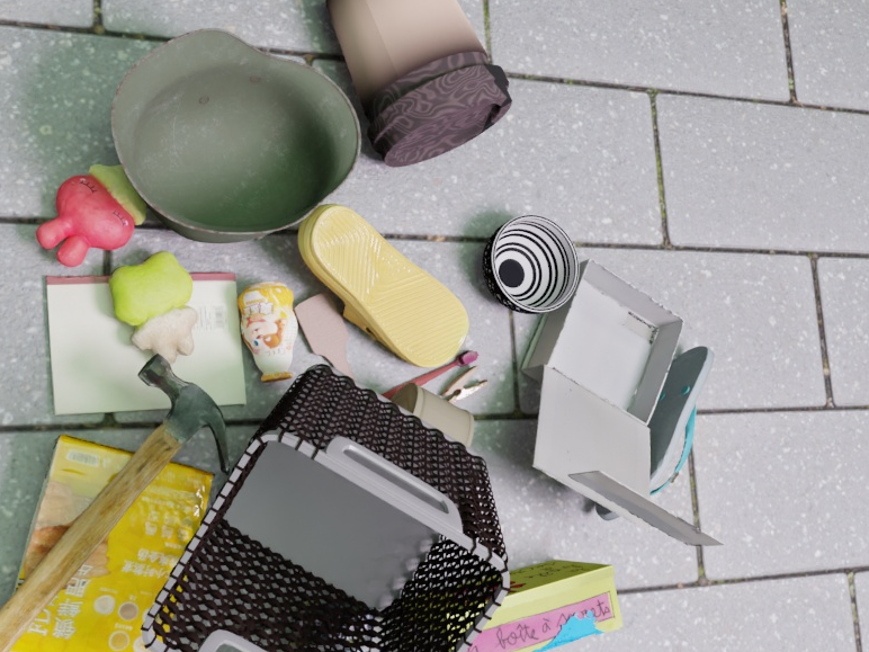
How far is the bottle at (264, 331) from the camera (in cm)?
114.6
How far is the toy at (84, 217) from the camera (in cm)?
110.6
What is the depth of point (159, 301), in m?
1.083
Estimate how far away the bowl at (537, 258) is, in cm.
126.7
